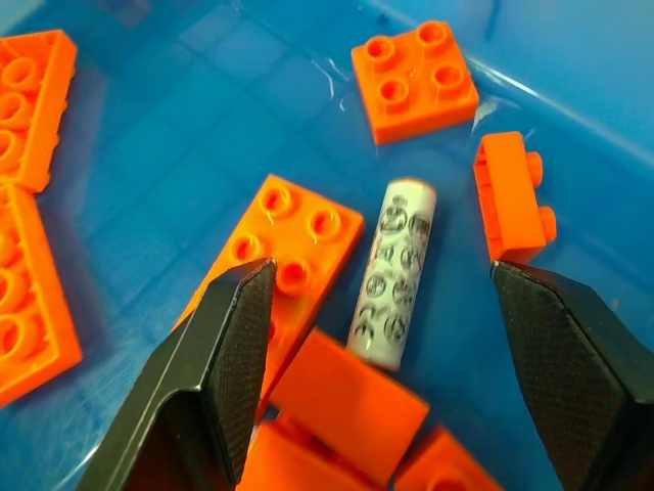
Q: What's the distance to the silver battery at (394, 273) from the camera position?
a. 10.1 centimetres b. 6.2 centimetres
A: a
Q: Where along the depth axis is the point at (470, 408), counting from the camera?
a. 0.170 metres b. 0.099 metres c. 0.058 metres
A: b
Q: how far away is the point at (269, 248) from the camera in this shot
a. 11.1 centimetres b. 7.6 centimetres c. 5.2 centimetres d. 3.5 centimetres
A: a
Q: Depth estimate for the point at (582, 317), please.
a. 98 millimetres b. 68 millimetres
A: b
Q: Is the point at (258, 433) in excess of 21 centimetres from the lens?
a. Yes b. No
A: b
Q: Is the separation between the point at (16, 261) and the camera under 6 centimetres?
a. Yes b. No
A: b
